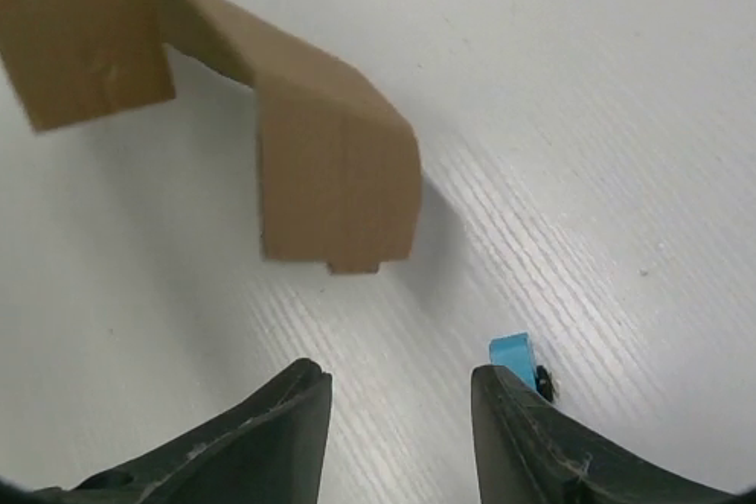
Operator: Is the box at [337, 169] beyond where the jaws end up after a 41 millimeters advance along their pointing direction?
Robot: Yes
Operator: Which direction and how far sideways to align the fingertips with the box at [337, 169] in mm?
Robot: Left 19 millimeters
